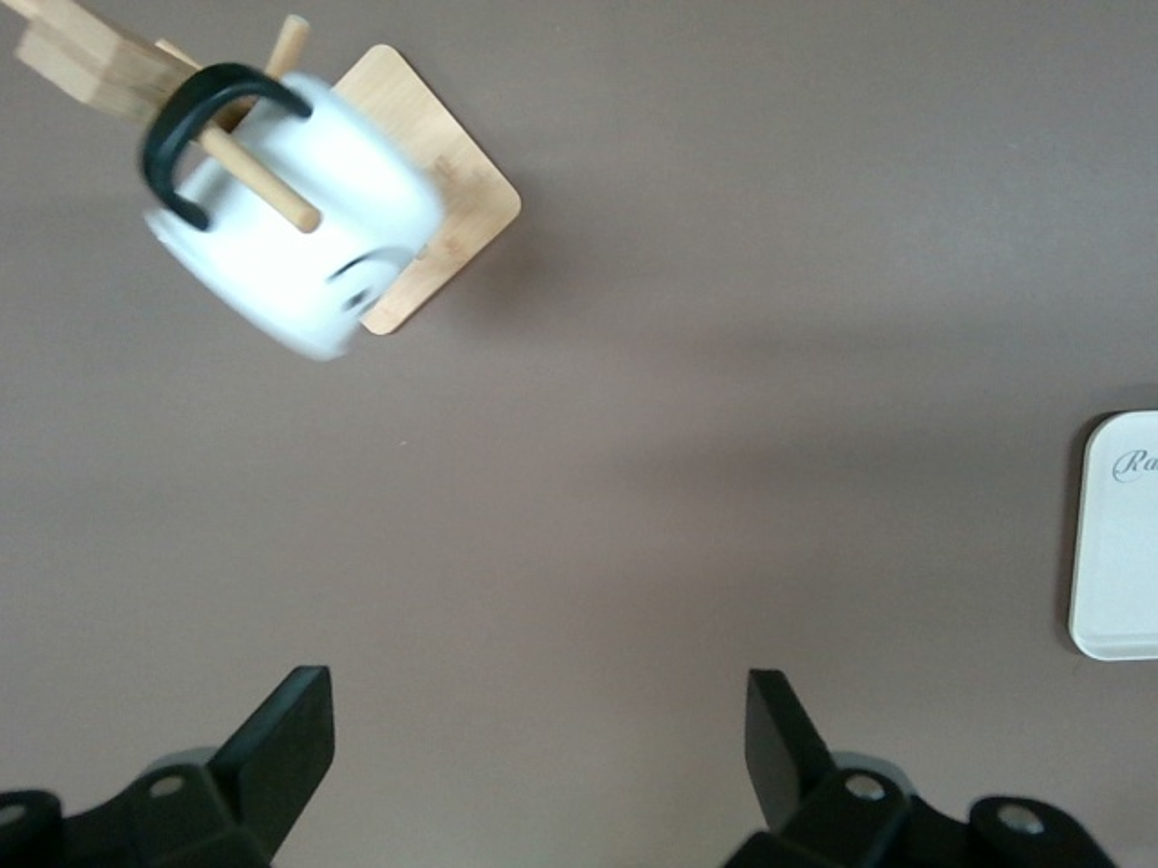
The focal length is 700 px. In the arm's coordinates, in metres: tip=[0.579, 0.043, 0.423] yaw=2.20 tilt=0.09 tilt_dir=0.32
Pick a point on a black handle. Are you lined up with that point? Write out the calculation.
Black handle: at (210, 89)
Spot straight below the gripper: (586, 428)
Gap right in the picture ≈ -0.117 m
Gap up in the picture ≈ 0.171 m
Picture right, in the arm's axes = (cos(yaw), sin(yaw)) = (cos(2.20), sin(2.20)) = (-0.589, 0.808)
Picture up, in the arm's axes = (-sin(yaw), cos(yaw)) = (-0.808, -0.589)
Move = gap right × picture right + gap up × picture up = -0.117 × (-0.589, 0.808) + 0.171 × (-0.808, -0.589) = (-0.069, -0.195) m
Target = tip + move = (0.579, 0.043) + (-0.069, -0.195) = (0.510, -0.152) m
Length of the move = √((-0.069)² + (-0.195)²) = 0.207 m
Lined up (within 0.02 m)? 0.207 ≥ 0.02, so no
